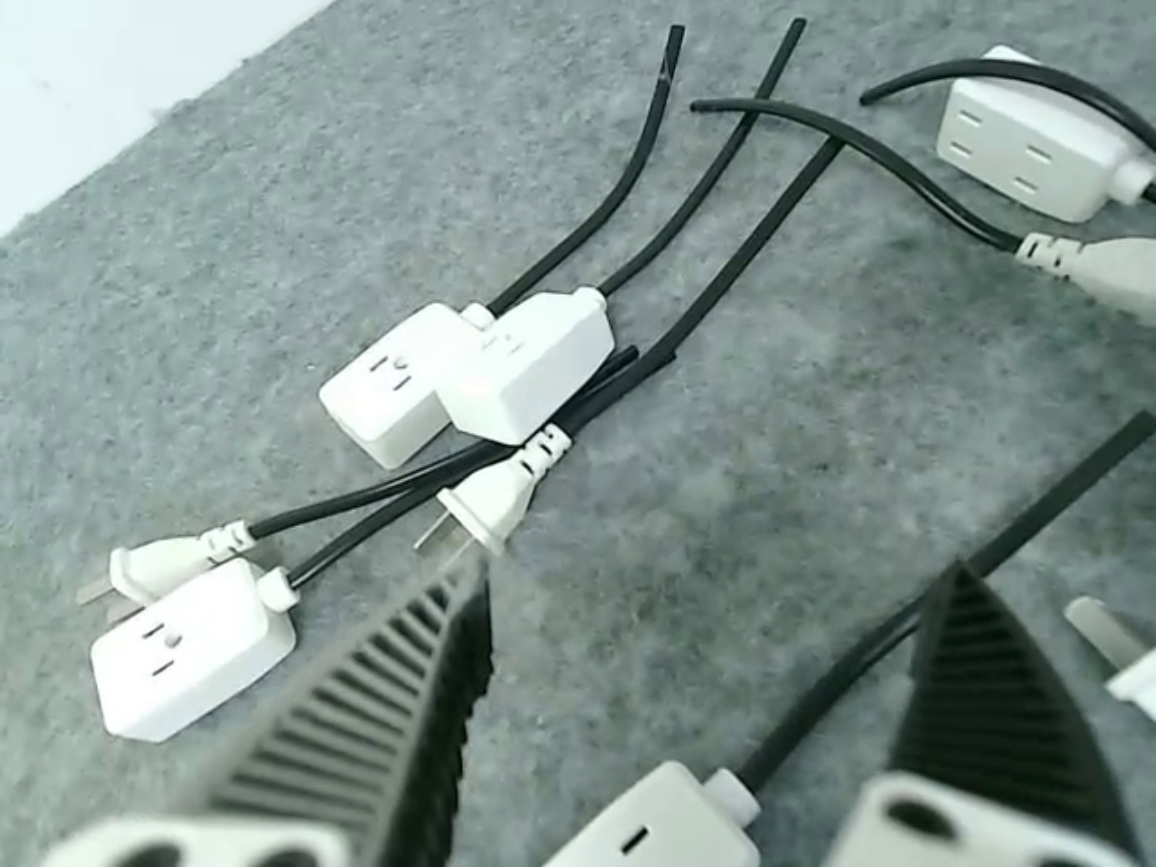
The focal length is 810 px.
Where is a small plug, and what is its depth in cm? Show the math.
Pixel: (488, 504)
Edges: (467, 478), (524, 514)
Span in the image = √((524 − 467)² + (514 − 478)²) = 67 px
True span ≈ 1.8 cm
Distance from the camera = focal length × true span / span in the image = 810 × 1.8 / 67 = 21.8 cm
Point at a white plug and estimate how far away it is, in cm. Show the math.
Pixel: (203, 642)
Edges: (163, 599), (226, 700)
Span in the image = √((226 − 163)² + (700 − 599)²) = 119 px
True span ≈ 3.2 cm
Distance from the camera = focal length × true span / span in the image = 810 × 3.2 / 119 = 21.8 cm
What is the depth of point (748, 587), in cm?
20.2
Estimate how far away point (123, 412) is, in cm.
28.9
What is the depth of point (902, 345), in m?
0.222
